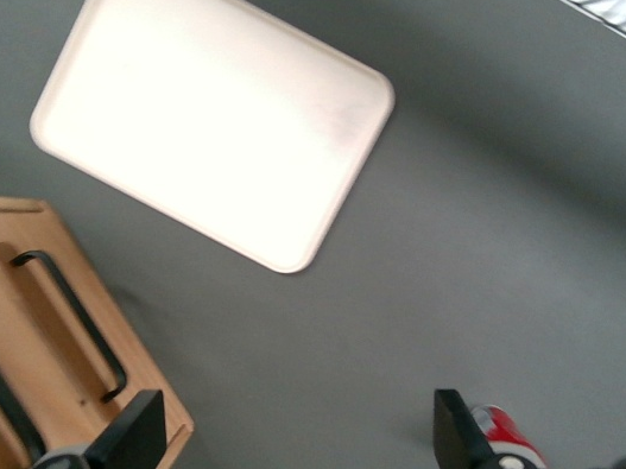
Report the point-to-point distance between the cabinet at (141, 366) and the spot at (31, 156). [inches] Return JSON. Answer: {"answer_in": 11.6}
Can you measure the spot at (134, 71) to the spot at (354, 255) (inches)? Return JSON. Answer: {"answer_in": 13.8}
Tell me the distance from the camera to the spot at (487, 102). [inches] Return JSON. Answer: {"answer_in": 21.6}
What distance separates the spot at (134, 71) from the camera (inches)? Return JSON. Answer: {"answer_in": 22.2}
